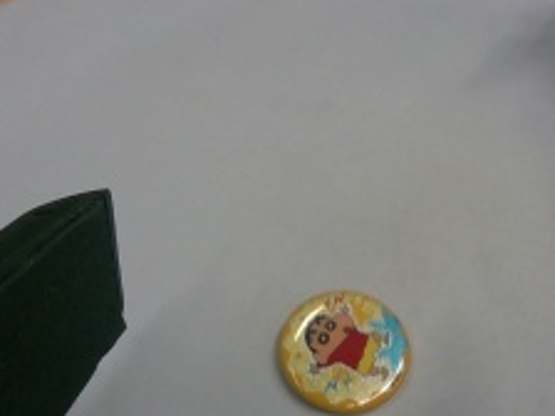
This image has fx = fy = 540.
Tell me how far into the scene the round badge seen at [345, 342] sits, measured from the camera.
Its depth is about 0.180 m.

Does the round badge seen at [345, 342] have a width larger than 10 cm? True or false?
False.

